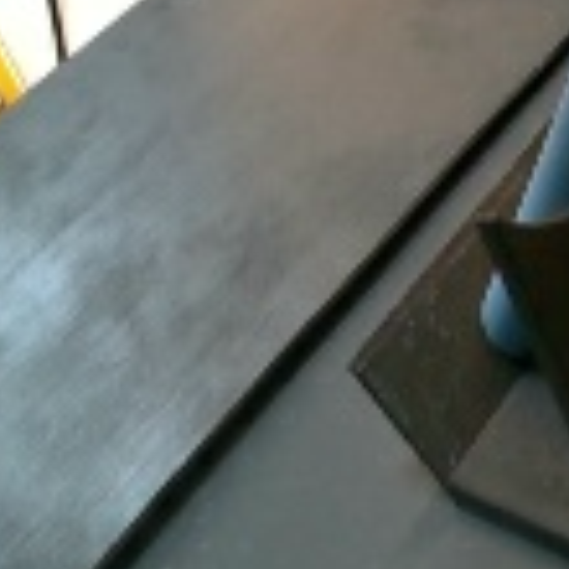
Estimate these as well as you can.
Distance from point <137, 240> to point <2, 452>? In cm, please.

around 9.1 cm

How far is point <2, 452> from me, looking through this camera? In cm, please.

around 37.4 cm

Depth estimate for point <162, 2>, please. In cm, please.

around 48.0 cm

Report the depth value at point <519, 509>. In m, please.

around 0.206 m

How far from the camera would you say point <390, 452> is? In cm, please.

around 28.1 cm

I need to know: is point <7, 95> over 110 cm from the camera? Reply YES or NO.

NO

